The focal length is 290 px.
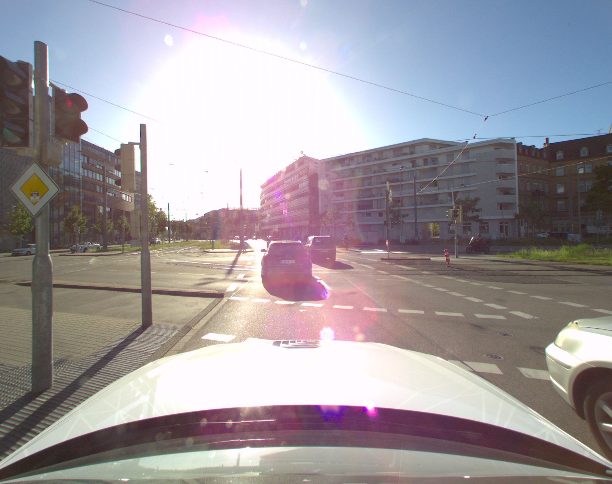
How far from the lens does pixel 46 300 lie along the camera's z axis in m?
7.50

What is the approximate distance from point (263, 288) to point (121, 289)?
442cm

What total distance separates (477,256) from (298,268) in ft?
59.3

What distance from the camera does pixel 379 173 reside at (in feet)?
222

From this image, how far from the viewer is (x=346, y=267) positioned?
1489 centimetres

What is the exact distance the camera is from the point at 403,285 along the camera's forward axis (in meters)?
9.19

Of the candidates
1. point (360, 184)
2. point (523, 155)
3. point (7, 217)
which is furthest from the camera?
point (360, 184)

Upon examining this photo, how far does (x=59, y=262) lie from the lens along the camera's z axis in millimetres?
22211

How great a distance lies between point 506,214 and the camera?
178ft

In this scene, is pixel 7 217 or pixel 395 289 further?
pixel 7 217

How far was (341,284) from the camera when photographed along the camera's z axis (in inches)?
371

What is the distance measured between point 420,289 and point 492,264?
904 cm

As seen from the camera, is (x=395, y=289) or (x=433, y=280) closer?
(x=395, y=289)

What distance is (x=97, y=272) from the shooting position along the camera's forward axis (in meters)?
14.8

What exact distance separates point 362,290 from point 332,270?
5595 millimetres

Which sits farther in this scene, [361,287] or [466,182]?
[466,182]

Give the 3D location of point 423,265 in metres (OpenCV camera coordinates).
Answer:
(5.86, 1.17, 14.78)

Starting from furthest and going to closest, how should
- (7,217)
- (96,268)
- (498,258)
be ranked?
(7,217), (498,258), (96,268)

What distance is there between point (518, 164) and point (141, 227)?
221ft

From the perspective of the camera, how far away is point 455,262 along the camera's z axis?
16361 mm

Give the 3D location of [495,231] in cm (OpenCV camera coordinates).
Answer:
(3554, -205, 5576)

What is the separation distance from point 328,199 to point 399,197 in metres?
18.2

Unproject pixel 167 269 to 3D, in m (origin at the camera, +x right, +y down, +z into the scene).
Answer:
(-7.70, 1.50, 15.62)
